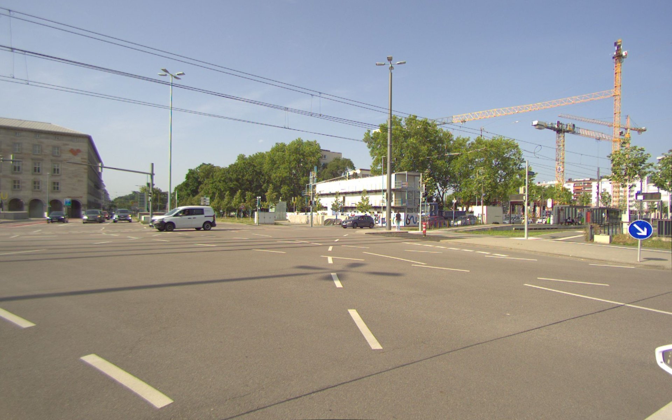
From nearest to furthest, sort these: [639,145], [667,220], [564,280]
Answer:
1. [564,280]
2. [639,145]
3. [667,220]

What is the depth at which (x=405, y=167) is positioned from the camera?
69105mm

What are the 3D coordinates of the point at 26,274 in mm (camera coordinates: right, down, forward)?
(-6406, 1214, 7067)

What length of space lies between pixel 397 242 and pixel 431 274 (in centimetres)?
753

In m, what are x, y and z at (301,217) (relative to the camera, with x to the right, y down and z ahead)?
(-6.41, 0.83, 58.86)

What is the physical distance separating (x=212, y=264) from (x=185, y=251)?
10.2ft

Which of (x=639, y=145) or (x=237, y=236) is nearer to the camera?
(x=237, y=236)

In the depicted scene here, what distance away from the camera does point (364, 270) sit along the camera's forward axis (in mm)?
8468

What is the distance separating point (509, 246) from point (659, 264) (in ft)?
15.2

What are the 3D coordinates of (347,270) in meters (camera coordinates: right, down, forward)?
(0.22, 1.37, 8.56)

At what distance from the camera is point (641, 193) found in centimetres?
3085

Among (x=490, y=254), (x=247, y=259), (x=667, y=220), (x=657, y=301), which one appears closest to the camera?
(x=657, y=301)

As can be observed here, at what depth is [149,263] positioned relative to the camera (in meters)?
8.84

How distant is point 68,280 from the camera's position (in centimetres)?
658

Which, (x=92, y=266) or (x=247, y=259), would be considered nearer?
(x=92, y=266)

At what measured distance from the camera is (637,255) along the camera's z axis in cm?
1189

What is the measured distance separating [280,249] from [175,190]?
100 feet

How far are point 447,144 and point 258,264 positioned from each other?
237ft

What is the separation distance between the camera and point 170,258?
973cm

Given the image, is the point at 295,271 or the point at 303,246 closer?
the point at 295,271

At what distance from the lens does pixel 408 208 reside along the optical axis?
61394 mm

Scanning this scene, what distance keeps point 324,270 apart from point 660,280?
8263 mm

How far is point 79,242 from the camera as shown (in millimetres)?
13529
